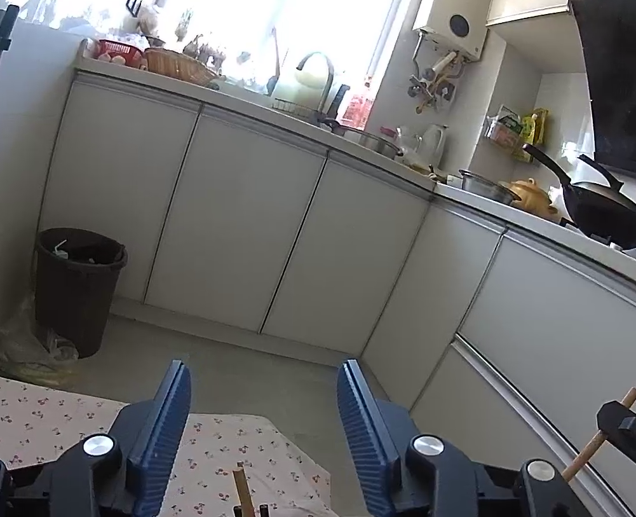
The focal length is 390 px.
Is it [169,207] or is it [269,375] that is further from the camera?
[269,375]

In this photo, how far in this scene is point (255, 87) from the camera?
5.242 ft

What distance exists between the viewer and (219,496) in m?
0.421

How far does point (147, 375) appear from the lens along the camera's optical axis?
38.76 inches

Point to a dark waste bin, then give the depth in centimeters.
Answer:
(79, 286), 81.4 centimeters

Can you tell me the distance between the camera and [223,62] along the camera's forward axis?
60.33 inches

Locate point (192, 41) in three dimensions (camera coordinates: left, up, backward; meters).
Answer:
(0.504, 0.933, -1.427)

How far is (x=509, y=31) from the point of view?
4.421 feet

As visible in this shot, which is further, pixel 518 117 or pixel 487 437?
pixel 518 117

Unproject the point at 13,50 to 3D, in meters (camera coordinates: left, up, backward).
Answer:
(0.575, 0.424, -0.511)

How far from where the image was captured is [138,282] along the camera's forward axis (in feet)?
3.743

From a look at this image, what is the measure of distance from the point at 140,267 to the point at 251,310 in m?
0.391

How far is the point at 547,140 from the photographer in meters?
1.487

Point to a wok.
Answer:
[610, 216]

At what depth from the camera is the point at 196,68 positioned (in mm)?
1088

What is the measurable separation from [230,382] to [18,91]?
0.990m

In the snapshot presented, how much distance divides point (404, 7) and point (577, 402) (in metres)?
1.799

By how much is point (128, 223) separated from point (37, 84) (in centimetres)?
50.6

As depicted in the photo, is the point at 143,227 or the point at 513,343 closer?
the point at 513,343
